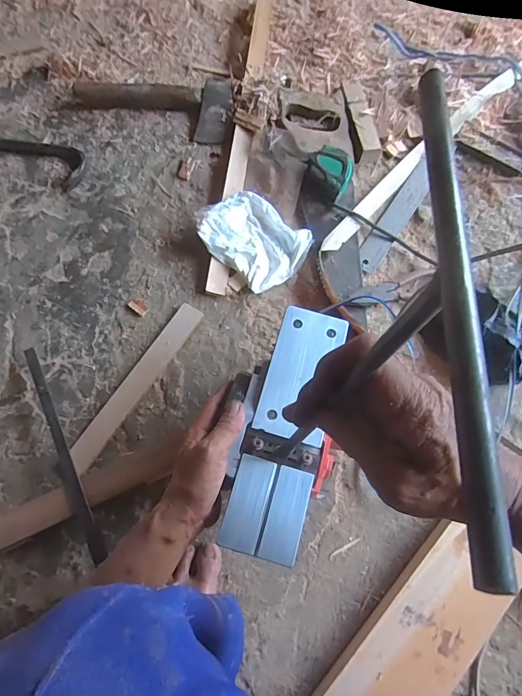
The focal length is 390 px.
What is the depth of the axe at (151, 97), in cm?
69.6
